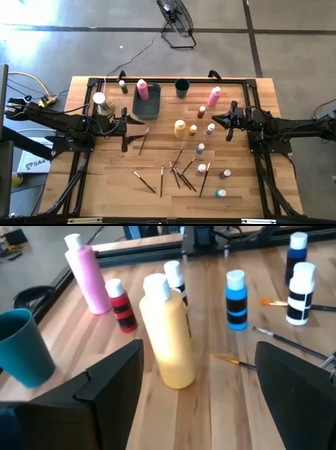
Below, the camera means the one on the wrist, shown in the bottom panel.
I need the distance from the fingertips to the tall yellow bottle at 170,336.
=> About 7.2 in straight-line.
